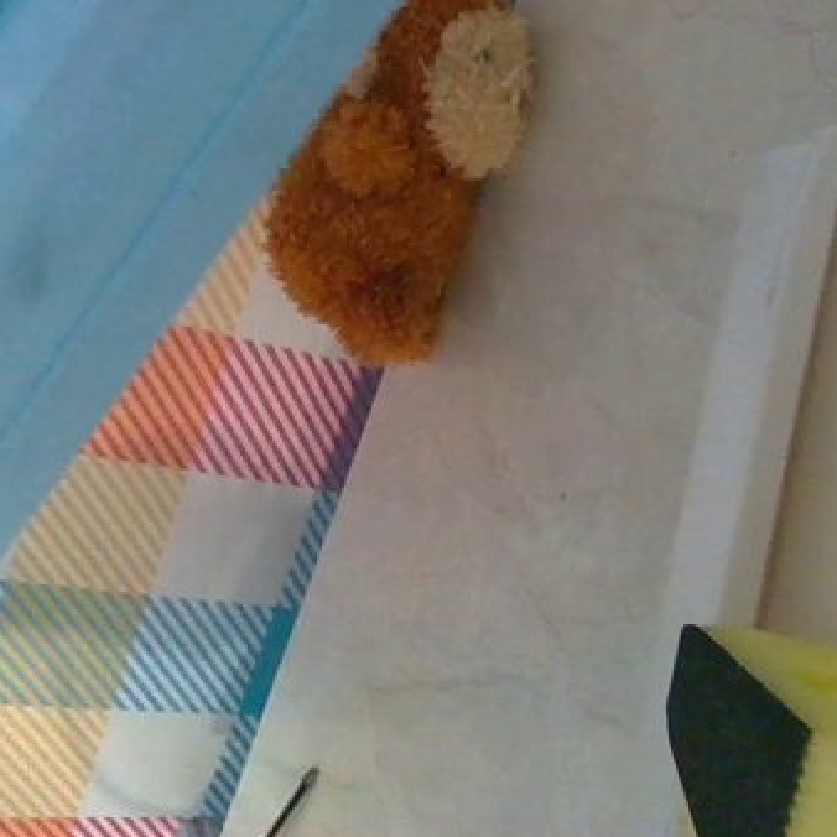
Input: How far forward must the end effector still travel before its fingertips draw even with the brown plush toy at pixel (399, 184) (m)? Leave out the unit.
Output: 0.353
Input: Looking at the image, is the brown plush toy at pixel (399, 184) situated on the gripper's left or right?
Output: right
